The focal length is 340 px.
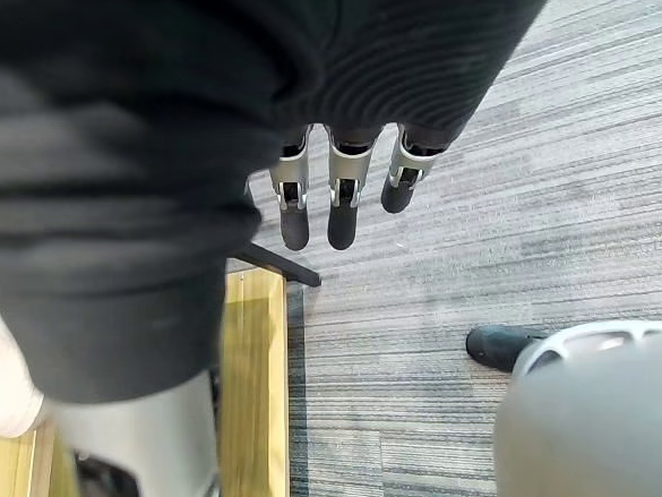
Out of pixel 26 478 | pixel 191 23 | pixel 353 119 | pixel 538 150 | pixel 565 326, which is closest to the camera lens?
pixel 191 23

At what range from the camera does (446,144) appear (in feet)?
0.386

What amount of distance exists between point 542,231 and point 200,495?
56.7 centimetres

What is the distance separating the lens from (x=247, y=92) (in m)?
0.050

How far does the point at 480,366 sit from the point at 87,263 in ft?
1.824

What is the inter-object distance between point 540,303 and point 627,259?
0.393 feet

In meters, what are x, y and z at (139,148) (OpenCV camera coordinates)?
(-0.024, -0.012, 0.042)

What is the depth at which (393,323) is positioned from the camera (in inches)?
22.68

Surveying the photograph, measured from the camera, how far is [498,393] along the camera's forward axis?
487 millimetres

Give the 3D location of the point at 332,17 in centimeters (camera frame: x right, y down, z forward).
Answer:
(0.0, -3.3, 5.0)

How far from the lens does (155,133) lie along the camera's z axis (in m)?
0.043

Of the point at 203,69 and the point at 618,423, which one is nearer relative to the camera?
the point at 203,69

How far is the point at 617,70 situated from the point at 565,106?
84 millimetres

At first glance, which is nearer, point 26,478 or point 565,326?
point 26,478

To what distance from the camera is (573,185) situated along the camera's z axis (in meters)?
0.507

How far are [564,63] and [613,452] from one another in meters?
0.642

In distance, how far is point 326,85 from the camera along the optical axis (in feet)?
0.210

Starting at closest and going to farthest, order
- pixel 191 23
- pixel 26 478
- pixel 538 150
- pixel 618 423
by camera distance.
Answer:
pixel 191 23 → pixel 618 423 → pixel 26 478 → pixel 538 150

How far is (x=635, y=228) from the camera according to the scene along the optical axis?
464mm

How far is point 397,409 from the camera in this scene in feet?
1.774

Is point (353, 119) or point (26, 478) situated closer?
point (353, 119)

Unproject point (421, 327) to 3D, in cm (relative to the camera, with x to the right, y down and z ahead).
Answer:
(14.7, 12.9, 55.4)

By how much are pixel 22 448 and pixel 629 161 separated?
0.747m
